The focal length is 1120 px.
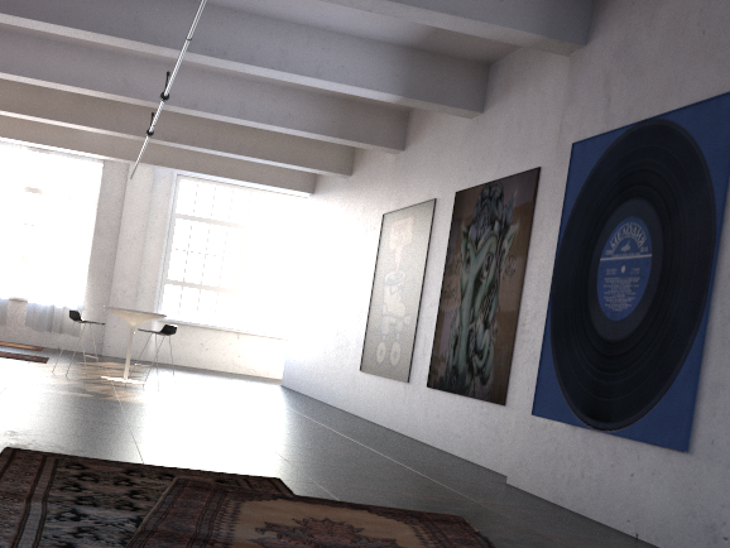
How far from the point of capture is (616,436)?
7.23m

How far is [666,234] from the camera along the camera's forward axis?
7049mm

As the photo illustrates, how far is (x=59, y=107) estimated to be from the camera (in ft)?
53.3

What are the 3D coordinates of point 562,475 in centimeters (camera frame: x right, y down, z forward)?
(141, 144, 790)

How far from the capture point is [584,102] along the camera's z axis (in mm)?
8659

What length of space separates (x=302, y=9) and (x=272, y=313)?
41.5 feet

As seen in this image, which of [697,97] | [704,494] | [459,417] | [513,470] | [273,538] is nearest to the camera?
[273,538]

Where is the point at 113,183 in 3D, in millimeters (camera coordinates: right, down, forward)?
(-4896, -1741, 21892)

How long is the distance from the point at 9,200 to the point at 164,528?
709 inches

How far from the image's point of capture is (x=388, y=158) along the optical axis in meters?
15.2

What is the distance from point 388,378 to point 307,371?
483cm

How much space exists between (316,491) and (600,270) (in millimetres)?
2623

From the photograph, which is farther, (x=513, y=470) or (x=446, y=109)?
(x=446, y=109)

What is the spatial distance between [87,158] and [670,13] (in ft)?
52.6

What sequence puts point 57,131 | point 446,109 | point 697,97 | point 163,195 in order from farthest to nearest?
1. point 163,195
2. point 57,131
3. point 446,109
4. point 697,97

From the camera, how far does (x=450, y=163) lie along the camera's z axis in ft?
40.9

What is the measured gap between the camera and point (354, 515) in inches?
227

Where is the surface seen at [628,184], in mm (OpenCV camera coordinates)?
(1789, -601, 7673)

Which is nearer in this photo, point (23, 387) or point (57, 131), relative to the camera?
point (23, 387)

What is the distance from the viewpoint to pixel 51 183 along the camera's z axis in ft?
70.8

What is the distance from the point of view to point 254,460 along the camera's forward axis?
7.87 meters

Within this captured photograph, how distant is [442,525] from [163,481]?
154 centimetres
